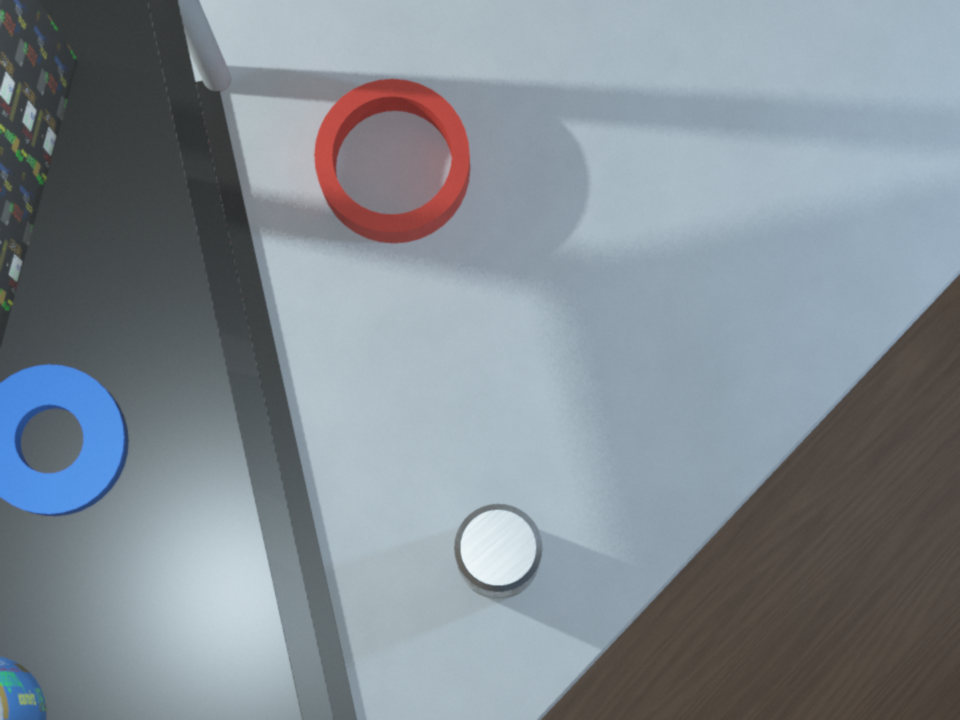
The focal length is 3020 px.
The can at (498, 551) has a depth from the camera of 5.9 ft.
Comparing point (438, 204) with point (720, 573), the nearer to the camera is point (438, 204).
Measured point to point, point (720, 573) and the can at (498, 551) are 2.5 ft apart.
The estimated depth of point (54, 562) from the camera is 4.6 ft.
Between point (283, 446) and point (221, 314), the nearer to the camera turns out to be point (221, 314).
